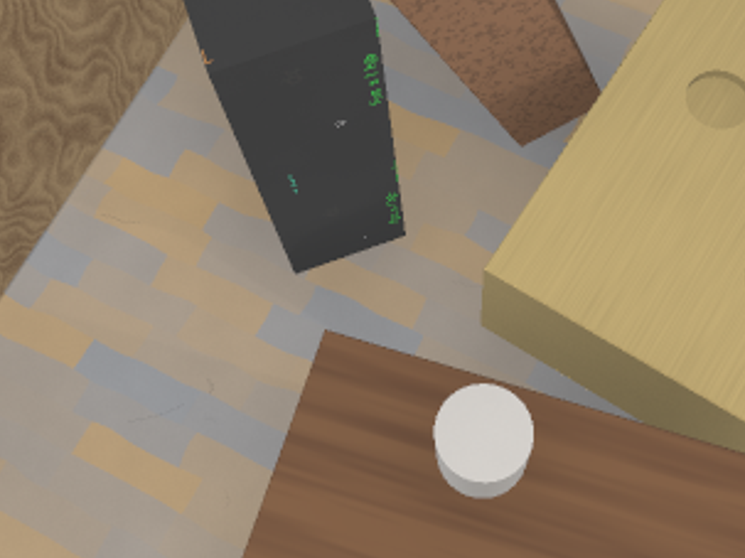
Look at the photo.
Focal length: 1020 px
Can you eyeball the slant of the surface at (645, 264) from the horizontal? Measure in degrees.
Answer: 0 degrees
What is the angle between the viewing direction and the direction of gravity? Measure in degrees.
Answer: 21 degrees
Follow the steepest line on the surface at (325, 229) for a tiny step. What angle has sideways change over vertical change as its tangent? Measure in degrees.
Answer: 0 degrees
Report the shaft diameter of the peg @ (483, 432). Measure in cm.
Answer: 2.1 centimeters
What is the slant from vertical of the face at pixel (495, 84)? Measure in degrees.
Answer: 0 degrees
